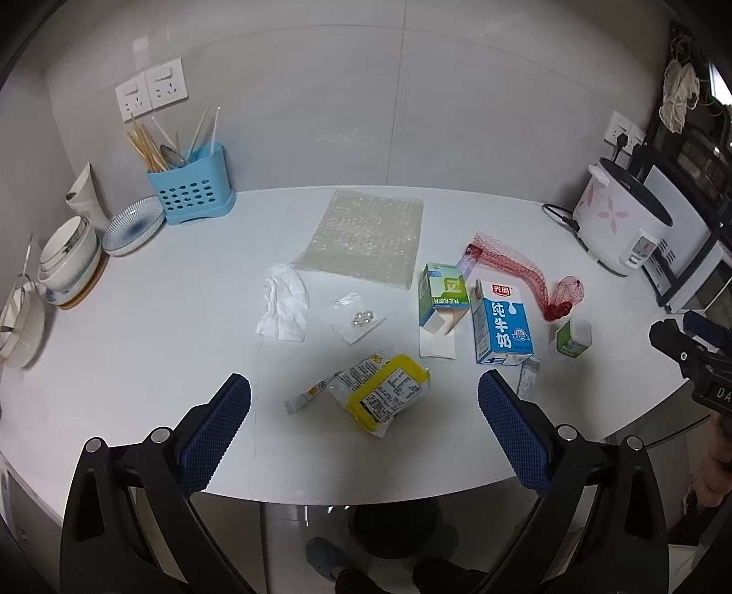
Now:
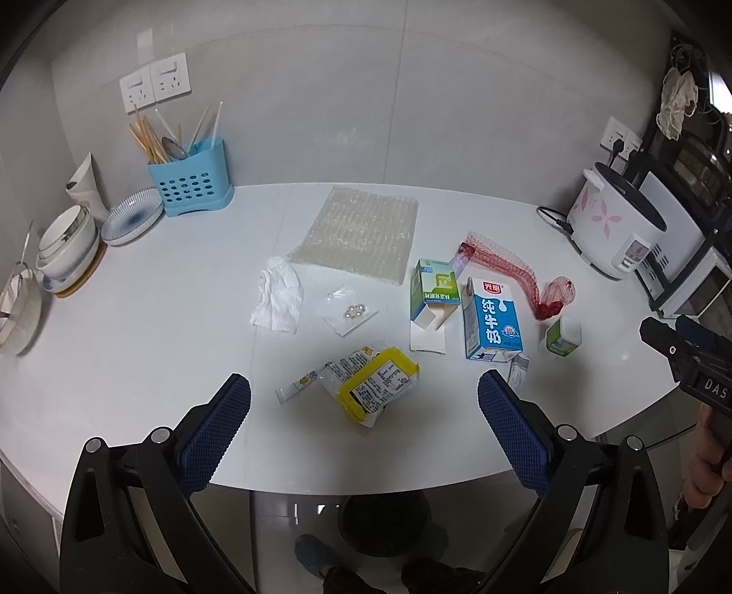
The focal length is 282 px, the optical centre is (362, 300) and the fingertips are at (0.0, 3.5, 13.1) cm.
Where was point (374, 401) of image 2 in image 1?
[384, 410]
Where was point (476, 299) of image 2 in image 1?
[485, 303]
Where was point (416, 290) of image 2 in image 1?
[424, 295]
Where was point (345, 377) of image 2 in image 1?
[355, 387]
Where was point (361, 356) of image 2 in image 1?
[370, 364]
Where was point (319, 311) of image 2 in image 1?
[326, 319]
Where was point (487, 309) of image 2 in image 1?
[497, 313]
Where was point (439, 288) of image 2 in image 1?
[448, 293]
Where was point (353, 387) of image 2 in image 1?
[363, 396]
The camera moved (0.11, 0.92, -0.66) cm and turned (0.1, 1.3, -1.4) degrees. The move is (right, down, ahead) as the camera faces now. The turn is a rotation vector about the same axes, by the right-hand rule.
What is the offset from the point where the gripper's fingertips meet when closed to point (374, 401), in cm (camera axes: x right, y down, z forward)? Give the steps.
In image 1: (384, 410)
Lens distortion: too large to triangulate
Depth ≈ 29.2 cm
Right of the camera ≈ 1.2 cm
Down from the camera ≈ 11.0 cm
From the fingertips = (right, down, depth) - fingertips = (1.2, 11.0, 29.2) - (0.0, 3.5, 13.1) = (1.2, 7.5, 16.1) cm
If I closed now, would that point be between the fingertips? no
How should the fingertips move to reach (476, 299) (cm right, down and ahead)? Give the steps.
In image 1: (485, 303)
Lens distortion: small
Corrected for the turn = (485, 303) rotated by (-0.1, -1.3, 1.4) degrees = (477, 306)
Shift in y = 306 - 299 = 7 px, too small to triangulate
Depth ≈ 34.9 cm
Right of the camera ≈ 14.9 cm
Down from the camera ≈ -0.1 cm
From the fingertips = (right, down, depth) - fingertips = (14.9, -0.1, 34.9) - (0.0, 3.5, 13.1) = (14.9, -3.6, 21.8) cm
If I closed now, would that point be between the fingertips? no
